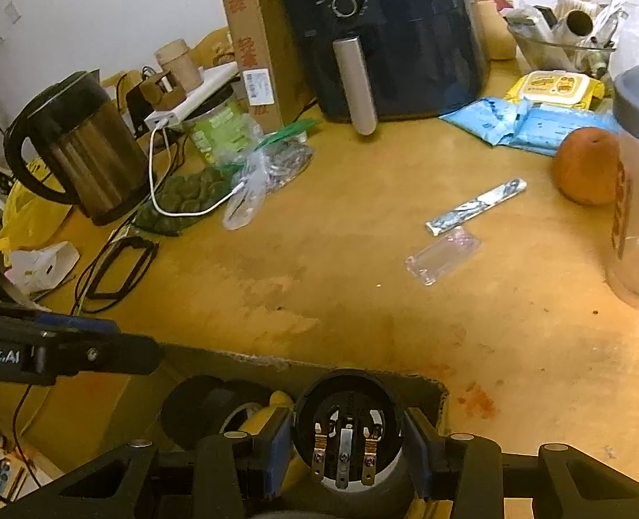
The actual distance between point column 255, row 237 and point column 394, row 316 is close to 8.5 inches.
Point column 294, row 332 lies at a distance from point column 539, row 103 of about 15.2 inches.
Along the camera's viewing axis, point column 533, row 4 is 24.7 inches out.
Between point column 294, row 332 and point column 433, row 124, the one more in the foreground is point column 294, row 332.
Of point column 255, row 237 and point column 394, row 316, the more distant from the viewpoint is point column 255, row 237.
The nearer to the camera, of point column 553, row 258 and point column 539, row 103, is point column 553, row 258.
